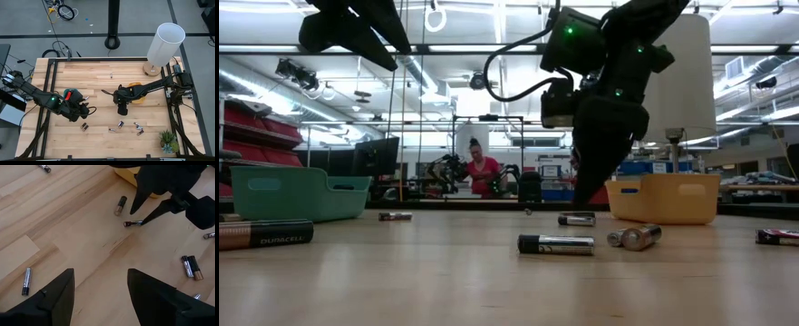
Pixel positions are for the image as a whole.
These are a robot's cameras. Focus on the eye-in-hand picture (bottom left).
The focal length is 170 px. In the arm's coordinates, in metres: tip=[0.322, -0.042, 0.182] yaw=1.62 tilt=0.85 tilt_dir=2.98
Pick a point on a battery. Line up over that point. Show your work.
Battery: at (26, 281)
Where the gripper would land: (65, 309)
Offset right in the image ≈ -0.066 m
Offset up in the image ≈ 0.041 m
Image right, in the arm's axes = (cos(yaw), sin(yaw)) = (cos(1.62), sin(1.62)) = (-0.049, 0.999)
Image up, in the arm's axes = (-sin(yaw), cos(yaw)) = (-0.999, -0.049)
Move = offset right × image right + offset up × image up = -0.066 × (-0.049, 0.999) + 0.041 × (-0.999, -0.049) = (-0.038, -0.068) m
New position = tip + move = (0.322, -0.042) + (-0.038, -0.068) = (0.284, -0.110) m
Length of the move = √((-0.038)² + (-0.068)²) = 0.078 m
Lined up to begin with (within 0.02 m)? 0.078 ≥ 0.02, so no
